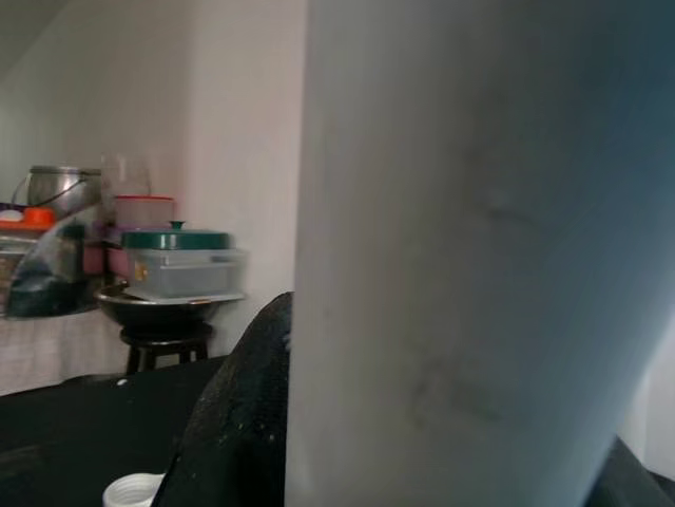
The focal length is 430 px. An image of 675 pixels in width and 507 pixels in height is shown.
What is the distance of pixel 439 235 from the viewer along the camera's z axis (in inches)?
1.89

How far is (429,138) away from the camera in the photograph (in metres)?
0.046

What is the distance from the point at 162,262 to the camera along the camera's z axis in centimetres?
87.3

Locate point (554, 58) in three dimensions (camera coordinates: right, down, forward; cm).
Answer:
(2.1, -1.9, 4.2)

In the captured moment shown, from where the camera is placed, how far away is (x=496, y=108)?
0.044 meters

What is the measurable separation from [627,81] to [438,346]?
1.32 inches

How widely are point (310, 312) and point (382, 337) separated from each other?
0.011 m

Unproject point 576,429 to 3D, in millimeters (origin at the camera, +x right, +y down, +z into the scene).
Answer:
(30, 24, 55)

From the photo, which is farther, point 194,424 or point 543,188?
point 194,424

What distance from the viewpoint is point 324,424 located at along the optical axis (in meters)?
0.060

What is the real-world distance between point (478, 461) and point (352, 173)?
1.55 inches

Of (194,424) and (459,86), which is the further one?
(194,424)

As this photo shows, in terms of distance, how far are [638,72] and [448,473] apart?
5.0 cm

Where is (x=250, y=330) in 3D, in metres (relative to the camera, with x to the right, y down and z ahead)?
(-0.018, 0.016, 0.083)

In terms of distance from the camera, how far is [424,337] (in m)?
0.050

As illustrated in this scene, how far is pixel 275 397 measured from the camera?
6.6 cm

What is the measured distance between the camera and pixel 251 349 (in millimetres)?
72

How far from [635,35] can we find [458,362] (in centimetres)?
3.7

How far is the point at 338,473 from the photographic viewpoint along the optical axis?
2.36 inches
